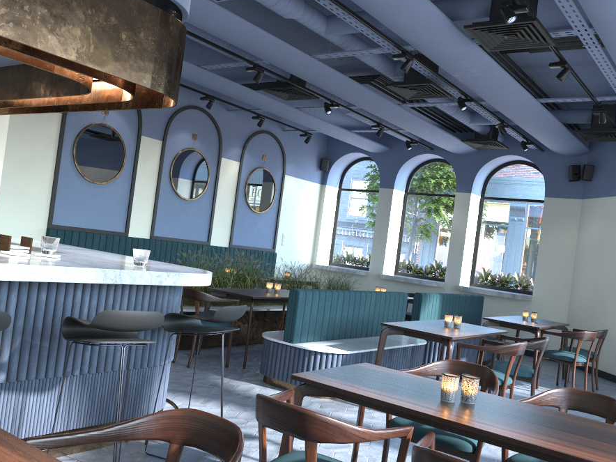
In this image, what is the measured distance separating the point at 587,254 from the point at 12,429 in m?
8.83

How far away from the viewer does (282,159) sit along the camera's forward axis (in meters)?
12.0

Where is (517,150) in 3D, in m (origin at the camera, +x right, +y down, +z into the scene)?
(3.64, -1.41, 10.77)

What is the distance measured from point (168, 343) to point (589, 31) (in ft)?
14.1

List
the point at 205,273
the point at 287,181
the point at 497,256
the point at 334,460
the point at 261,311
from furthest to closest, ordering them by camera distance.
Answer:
the point at 287,181 → the point at 497,256 → the point at 261,311 → the point at 205,273 → the point at 334,460

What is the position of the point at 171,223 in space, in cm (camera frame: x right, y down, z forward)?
(-219, -12, 990)

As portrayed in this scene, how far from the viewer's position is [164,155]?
31.6 feet

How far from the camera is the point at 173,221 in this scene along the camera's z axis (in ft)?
32.6

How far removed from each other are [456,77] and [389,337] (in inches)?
118

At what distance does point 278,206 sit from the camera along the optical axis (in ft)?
39.5

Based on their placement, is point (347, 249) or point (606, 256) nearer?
point (606, 256)

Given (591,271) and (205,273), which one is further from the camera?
(591,271)

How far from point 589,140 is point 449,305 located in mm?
3169

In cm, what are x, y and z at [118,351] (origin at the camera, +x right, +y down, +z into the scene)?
(-114, 72, 370)

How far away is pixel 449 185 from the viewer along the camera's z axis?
11988mm

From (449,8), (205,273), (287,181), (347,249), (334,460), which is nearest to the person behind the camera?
(334,460)

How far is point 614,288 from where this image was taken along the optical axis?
896 centimetres

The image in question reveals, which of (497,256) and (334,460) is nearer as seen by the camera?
(334,460)

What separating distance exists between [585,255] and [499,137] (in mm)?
2467

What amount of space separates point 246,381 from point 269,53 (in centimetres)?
348

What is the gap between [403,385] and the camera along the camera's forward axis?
116 inches

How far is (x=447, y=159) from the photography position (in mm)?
11519

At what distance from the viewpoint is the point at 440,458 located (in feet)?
6.10
